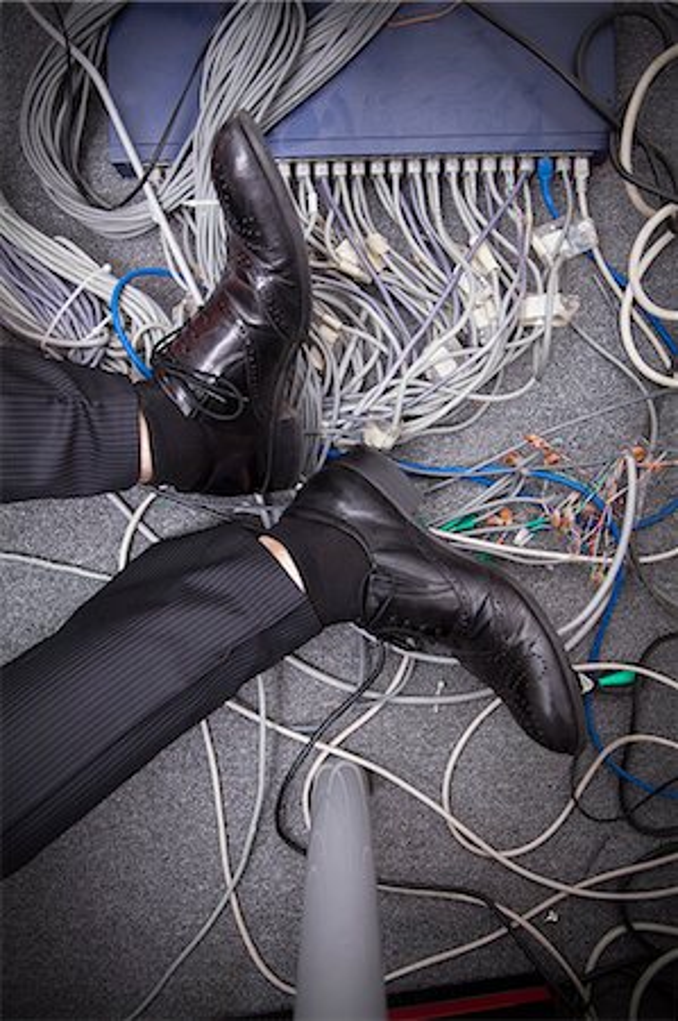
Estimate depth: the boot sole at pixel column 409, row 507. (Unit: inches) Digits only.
41.0
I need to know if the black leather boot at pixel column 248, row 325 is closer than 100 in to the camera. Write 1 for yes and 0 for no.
1
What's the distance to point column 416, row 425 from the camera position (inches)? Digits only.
43.0
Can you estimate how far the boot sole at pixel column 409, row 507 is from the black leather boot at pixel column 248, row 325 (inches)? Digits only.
7.6
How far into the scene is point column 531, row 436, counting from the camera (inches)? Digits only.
43.6
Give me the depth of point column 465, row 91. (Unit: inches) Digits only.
41.9
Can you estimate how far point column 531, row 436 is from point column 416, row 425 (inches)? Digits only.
4.0
